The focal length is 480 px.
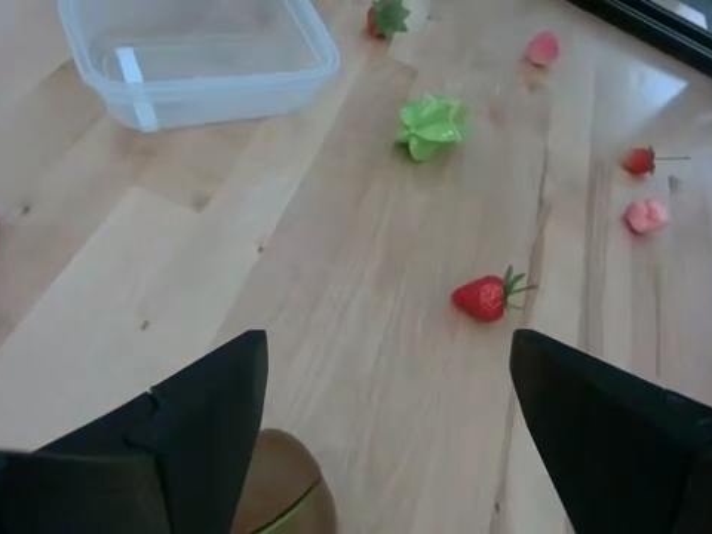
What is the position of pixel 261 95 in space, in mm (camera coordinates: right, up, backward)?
(-66, 120, -336)

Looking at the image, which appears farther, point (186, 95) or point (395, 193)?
point (395, 193)

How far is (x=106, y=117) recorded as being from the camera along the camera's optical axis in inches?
12.86

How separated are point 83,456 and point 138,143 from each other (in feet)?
1.026

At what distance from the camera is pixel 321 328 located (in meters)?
0.299

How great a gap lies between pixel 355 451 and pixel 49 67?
331 mm

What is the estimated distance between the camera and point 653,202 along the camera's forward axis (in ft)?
1.405

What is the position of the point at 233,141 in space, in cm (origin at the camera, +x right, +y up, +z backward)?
(-8.9, 9.1, -35.0)

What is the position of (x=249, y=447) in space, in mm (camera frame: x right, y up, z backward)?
(-21, -35, -92)

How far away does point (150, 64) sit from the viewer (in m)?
0.361

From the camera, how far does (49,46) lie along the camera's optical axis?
34.1 centimetres

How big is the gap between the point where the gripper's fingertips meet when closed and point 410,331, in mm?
210

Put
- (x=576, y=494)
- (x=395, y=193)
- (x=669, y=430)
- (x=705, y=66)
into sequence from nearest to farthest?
(x=669, y=430)
(x=576, y=494)
(x=395, y=193)
(x=705, y=66)

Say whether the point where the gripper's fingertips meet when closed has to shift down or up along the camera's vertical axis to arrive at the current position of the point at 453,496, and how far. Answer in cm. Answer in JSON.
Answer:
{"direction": "down", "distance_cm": 11.1}

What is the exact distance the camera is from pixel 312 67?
367 mm

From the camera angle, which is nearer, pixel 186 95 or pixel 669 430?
pixel 669 430

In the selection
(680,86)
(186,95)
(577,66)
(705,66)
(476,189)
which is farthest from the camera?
(705,66)

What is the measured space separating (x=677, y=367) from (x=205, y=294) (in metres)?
0.357

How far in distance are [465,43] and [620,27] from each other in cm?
28.3

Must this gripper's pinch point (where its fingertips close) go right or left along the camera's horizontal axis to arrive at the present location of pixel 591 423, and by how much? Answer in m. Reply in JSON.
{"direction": "right", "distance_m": 0.029}

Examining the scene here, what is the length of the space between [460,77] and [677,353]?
12.22 inches

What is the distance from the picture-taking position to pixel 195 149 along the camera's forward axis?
1.104ft

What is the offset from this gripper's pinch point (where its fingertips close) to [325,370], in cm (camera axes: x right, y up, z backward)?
(-2.7, -4.2, -17.7)

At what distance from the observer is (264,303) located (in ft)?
0.970

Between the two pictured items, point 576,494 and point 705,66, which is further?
point 705,66

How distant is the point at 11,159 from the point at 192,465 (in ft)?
1.012

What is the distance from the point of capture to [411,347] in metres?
0.311
